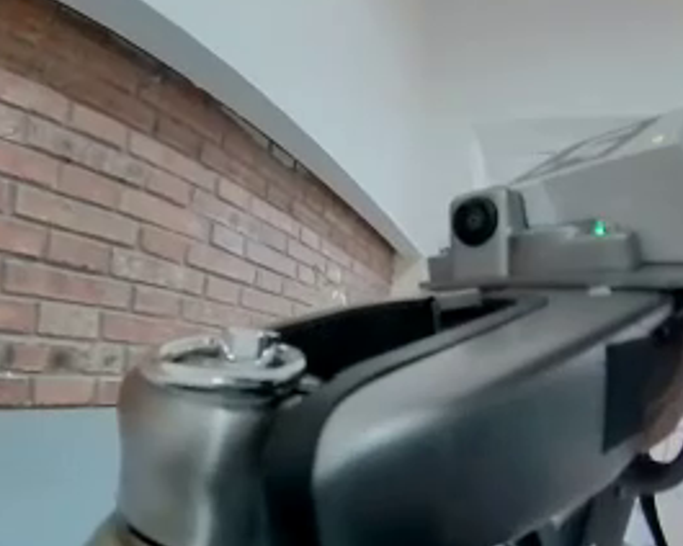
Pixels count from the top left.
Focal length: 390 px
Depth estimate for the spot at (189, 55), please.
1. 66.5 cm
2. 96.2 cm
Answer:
1
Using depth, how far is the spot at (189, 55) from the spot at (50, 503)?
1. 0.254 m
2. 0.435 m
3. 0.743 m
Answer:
3
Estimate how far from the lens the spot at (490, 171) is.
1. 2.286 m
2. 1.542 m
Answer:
1
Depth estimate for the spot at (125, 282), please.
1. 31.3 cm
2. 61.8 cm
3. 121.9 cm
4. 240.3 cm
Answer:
2
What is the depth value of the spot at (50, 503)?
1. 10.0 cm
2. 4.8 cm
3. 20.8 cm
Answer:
3
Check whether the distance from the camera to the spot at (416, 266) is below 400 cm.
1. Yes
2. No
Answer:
1
